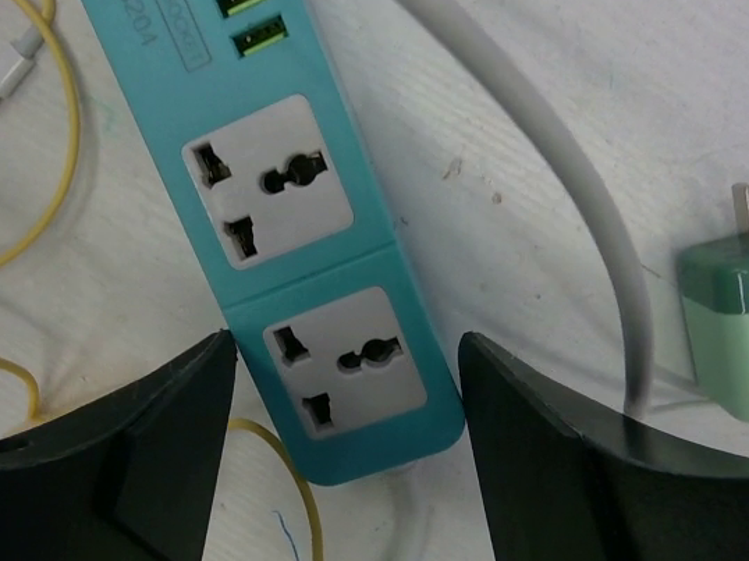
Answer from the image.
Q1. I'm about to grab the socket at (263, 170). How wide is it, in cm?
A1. 3.3 centimetres

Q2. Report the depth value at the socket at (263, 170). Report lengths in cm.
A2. 13.1 centimetres

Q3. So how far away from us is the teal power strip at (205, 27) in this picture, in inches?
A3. 4.9 inches

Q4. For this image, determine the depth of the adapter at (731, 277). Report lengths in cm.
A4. 13.2 centimetres

